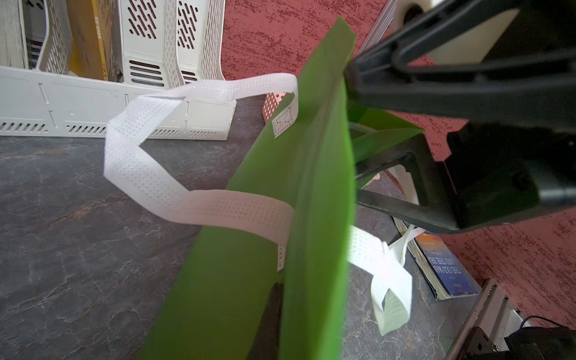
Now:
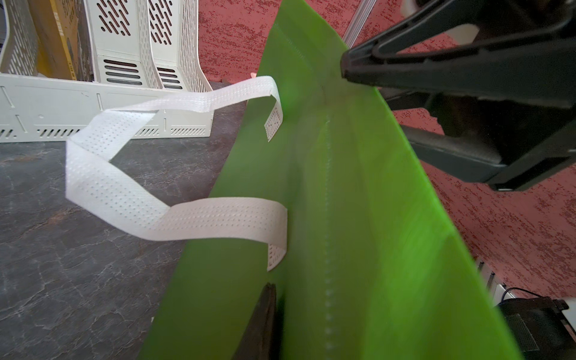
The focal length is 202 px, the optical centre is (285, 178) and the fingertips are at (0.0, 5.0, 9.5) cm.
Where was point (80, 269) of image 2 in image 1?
[100, 264]
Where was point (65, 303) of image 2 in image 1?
[86, 297]
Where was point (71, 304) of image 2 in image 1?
[91, 299]
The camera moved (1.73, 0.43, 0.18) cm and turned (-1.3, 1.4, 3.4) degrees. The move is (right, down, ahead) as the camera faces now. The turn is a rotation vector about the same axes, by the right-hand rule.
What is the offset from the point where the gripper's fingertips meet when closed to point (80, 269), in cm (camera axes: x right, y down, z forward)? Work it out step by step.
In image 1: (100, 264)
Lens distortion: small
Corrected for the turn = (100, 264) rotated by (1.3, -1.4, -3.4) degrees = (98, 272)
Shift in x = 98 - 80 = 18 px
Pixels from centre = 98 - 285 = -187 px
Depth = (focal length · move right - pixels from centre · move ahead) / shift = (202 · 1.73 - (-187) · 0.18) / 18 = (349.46 - (-33.66)) / 18 = 383.12 / 18 = 21.3 cm
Right of the camera ≈ -21.8 cm
Down from the camera ≈ 9.0 cm
Offset = (right, down, depth) - fingertips = (-21.8, 9.0, 21.3) - (0.0, 5.0, 9.5) = (-21.8, 4.0, 11.8) cm
Would the fingertips close on that exact spot? no
